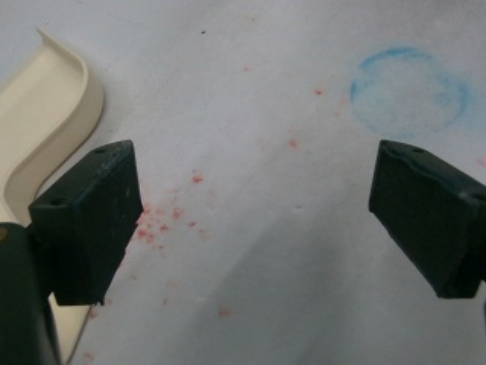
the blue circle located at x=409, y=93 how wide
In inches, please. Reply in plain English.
The width across the blue circle located at x=409, y=93 works out to 1.9in.
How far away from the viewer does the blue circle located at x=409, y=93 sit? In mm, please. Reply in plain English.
The blue circle located at x=409, y=93 appears at a camera distance of 140mm.
